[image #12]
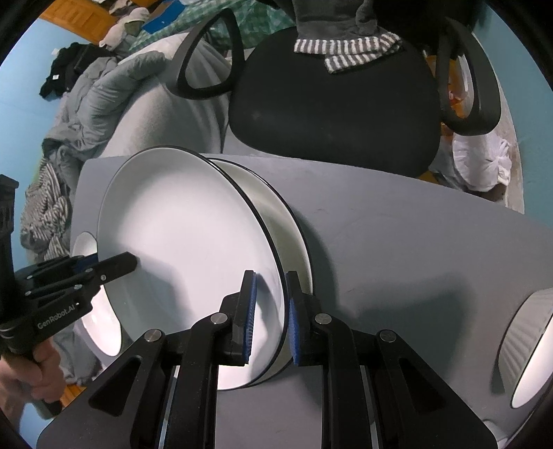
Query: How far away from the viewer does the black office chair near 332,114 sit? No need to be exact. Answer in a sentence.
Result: Seen from the camera, the black office chair near 332,114 lies at a depth of 35 cm.
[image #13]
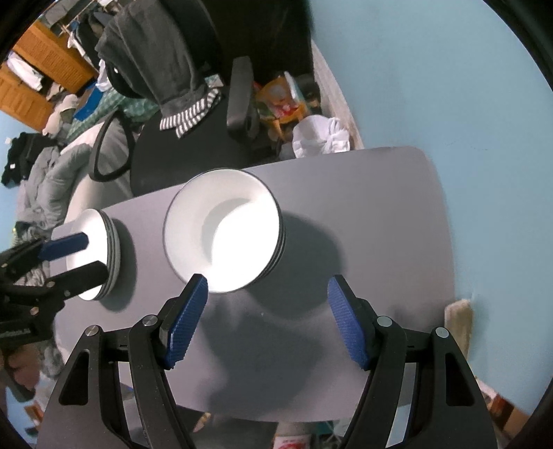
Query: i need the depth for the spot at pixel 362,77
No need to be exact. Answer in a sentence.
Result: The distance between the lens and the spot at pixel 362,77 is 38 cm.
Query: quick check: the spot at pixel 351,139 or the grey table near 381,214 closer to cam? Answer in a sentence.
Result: Of the grey table near 381,214 and the spot at pixel 351,139, the one nearer the lens is the grey table near 381,214.
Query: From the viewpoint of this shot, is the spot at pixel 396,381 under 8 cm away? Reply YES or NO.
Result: YES
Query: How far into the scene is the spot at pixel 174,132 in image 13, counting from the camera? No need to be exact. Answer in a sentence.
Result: The camera depth at the spot at pixel 174,132 in image 13 is 59 cm.
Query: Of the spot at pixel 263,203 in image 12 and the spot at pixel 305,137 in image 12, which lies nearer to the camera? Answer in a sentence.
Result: Comparing the spot at pixel 263,203 in image 12 with the spot at pixel 305,137 in image 12, the nearer to the camera is the spot at pixel 263,203 in image 12.
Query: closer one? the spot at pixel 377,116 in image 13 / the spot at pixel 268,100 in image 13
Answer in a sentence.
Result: Between the spot at pixel 268,100 in image 13 and the spot at pixel 377,116 in image 13, the nearer to the camera turns out to be the spot at pixel 377,116 in image 13.
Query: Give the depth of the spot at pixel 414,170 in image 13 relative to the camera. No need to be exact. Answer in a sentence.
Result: The distance from the camera to the spot at pixel 414,170 in image 13 is 24 cm.
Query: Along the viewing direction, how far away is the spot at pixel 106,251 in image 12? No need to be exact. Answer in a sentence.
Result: From the look of it, the spot at pixel 106,251 in image 12 is 13 cm from the camera.
